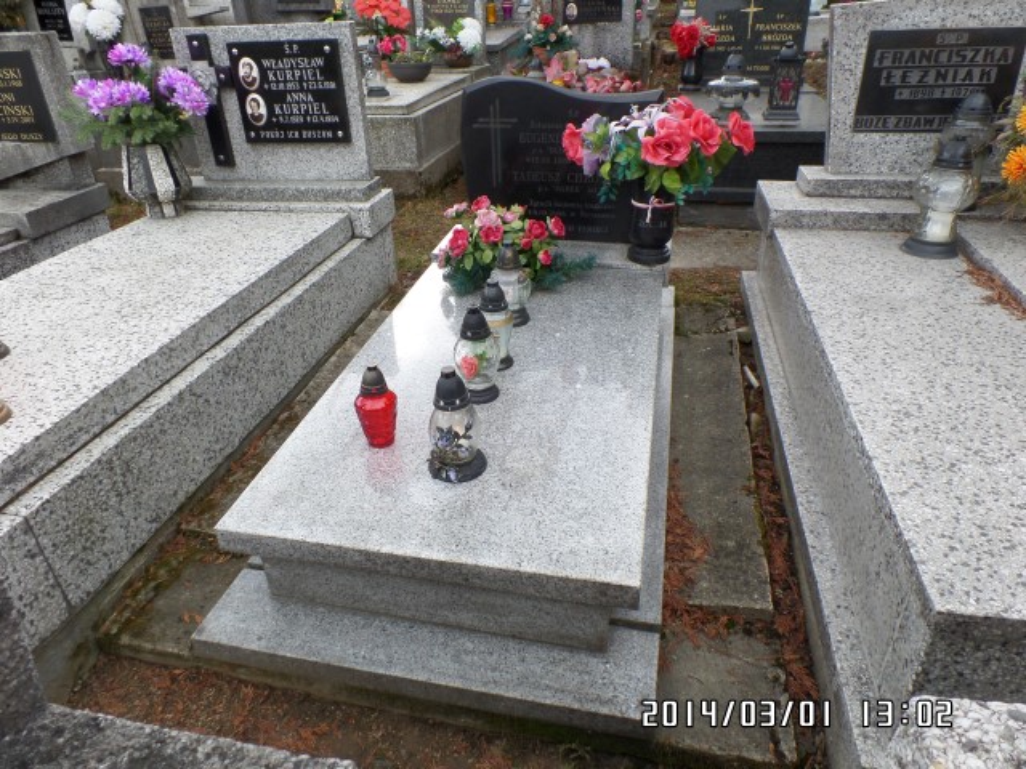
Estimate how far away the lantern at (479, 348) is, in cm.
180.5
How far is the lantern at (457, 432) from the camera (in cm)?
155.6
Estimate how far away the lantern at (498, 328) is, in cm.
193.5
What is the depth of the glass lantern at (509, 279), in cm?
216.5
